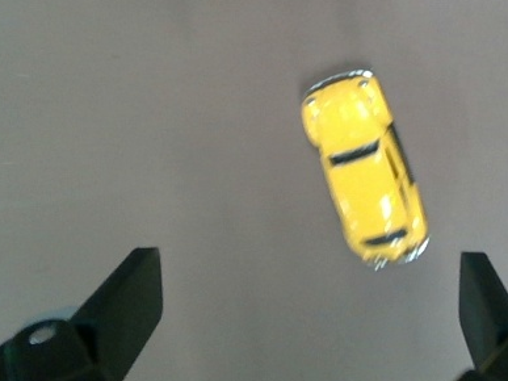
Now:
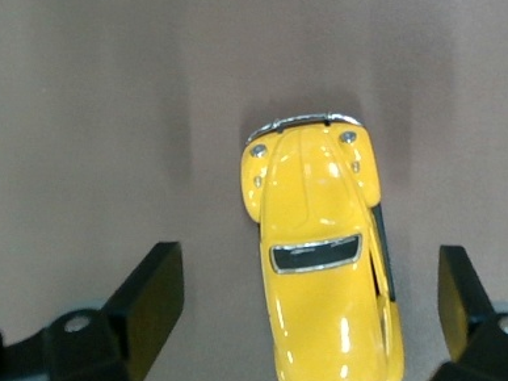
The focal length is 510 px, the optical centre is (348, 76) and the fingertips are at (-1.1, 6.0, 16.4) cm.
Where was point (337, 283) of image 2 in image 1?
[368, 169]
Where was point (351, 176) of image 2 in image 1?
[368, 108]
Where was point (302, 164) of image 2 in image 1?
[338, 106]
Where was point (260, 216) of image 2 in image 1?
[317, 141]
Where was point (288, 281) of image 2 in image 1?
[339, 173]
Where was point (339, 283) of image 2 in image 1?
[369, 169]
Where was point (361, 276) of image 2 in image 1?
[382, 163]
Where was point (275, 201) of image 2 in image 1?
[324, 130]
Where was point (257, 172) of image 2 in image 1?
[311, 114]
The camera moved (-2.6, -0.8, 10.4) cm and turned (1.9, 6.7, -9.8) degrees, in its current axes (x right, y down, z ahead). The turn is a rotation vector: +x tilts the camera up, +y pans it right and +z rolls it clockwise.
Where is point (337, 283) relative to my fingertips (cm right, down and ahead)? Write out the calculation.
Match in image 1: (368, 169)
Lens distortion: small
With the camera's turn undone = (368, 169) rotated by (-1.9, -6.7, 9.8) degrees = (291, 184)
Disparity in y = 184 − 283 = -99 px
Pixels from centre = 184 − 76 = 108 px
Depth = (focal length × move down − pixels from centre × move ahead) / disparity = (510 × (-0.8) − 108 × 10.4) / (-99) = (-408 − 1123.2) / (-99) = -1531.2 / (-99) = 15.5 cm
Right of the camera = (x − centre x) × depth / focal length = (337 − 348) × 15.5 / 510 = -0.3 cm
Down from the camera = (y − centre y) × depth / focal length = (283 − 76) × 15.5 / 510 = 6.3 cm
From the fingertips = (right, down, depth) − fingertips = (-0.3, 6.3, 15.5) − (-1.1, 6.0, 16.4) = (0.8, 0.3, -0.9) cm
Between the fingers? yes
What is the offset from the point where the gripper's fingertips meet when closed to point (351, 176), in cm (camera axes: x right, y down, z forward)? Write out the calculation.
Match in image 1: (368, 108)
Lens distortion: small
With the camera's turn undone = (368, 108) rotated by (-1.9, -6.7, 9.8) degrees = (301, 123)
Disparity in y = 123 − 176 = -53 px
Pixels from centre = 123 − 76 = 47 px
Depth = (focal length × move down − pixels from centre × move ahead) / disparity = (510 × (-0.8) − 47 × 10.4) / (-53) = (-408 − 488.8) / (-53) = -896.8 / (-53) = 16.9 cm
Right of the camera = (x − centre x) × depth / focal length = (351 − 348) × 16.9 / 510 = 0.1 cm
Down from the camera = (y − centre y) × depth / focal length = (176 − 76) × 16.9 / 510 = 3.3 cm
From the fingertips = (right, down, depth) − fingertips = (0.1, 3.3, 16.9) − (-1.1, 6.0, 16.4) = (1.2, -2.7, 0.5) cm
Between the fingers? no
